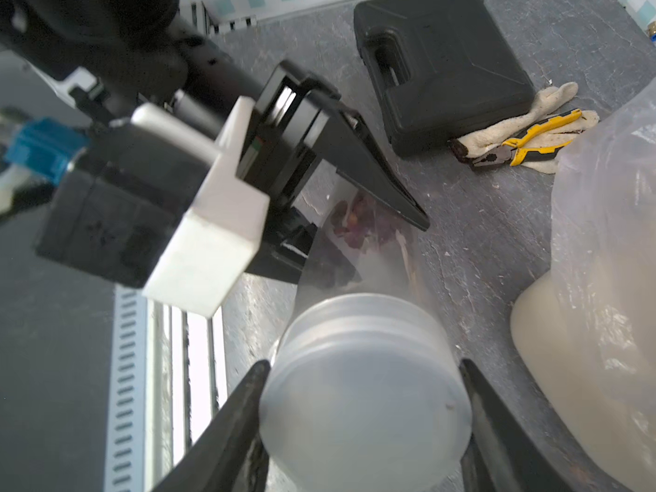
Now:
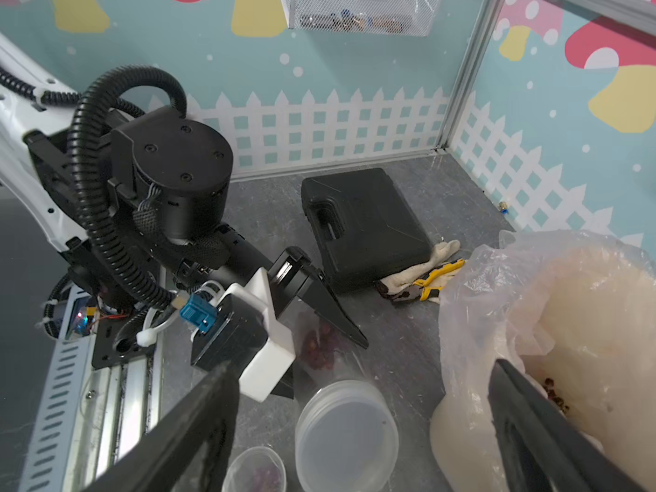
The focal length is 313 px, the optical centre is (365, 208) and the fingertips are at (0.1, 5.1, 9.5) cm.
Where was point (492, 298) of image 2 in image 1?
out of view
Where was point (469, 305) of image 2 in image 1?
[644, 170]
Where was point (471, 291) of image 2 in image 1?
[645, 147]
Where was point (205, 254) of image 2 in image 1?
[146, 71]
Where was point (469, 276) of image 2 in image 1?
[645, 118]
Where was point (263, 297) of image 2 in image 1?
[226, 139]
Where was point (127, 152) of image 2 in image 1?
out of view
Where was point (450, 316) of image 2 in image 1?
[576, 188]
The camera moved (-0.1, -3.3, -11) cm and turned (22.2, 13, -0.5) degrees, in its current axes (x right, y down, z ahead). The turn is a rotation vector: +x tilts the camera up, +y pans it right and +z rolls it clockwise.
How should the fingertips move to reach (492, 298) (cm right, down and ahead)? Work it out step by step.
In image 1: out of view, so can't triangulate
Depth by eye: about 26.1 cm
Right of the camera: about 10.5 cm
Down from the camera: about 7.0 cm
Offset = (right, down, depth) - fingertips = (10.5, 7.0, 26.1) - (0.1, 5.1, 9.5) = (10.4, 1.9, 16.6) cm
If I closed now, would that point be between the fingertips? no
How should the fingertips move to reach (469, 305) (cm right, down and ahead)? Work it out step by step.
In image 1: (644, 170)
Lens distortion: small
Corrected for the turn = (644, 170) rotated by (-22.2, -13, 0.5) degrees = (542, 292)
Parallax in x = 542 - 469 = 73 px
Pixels from centre = 542 - 365 = 177 px
Depth = (focal length * move right - pixels from centre * move ahead) / parallax = (313 * (-0.1) - 177 * (-11)) / 73 = (-31.3 - (-1947)) / 73 = 1915.7 / 73 = 26.2 cm
Right of the camera: about 8.7 cm
Down from the camera: about 7.6 cm
Offset = (right, down, depth) - fingertips = (8.7, 7.6, 26.2) - (0.1, 5.1, 9.5) = (8.6, 2.5, 16.7) cm
If I closed now, would that point be between the fingertips? no
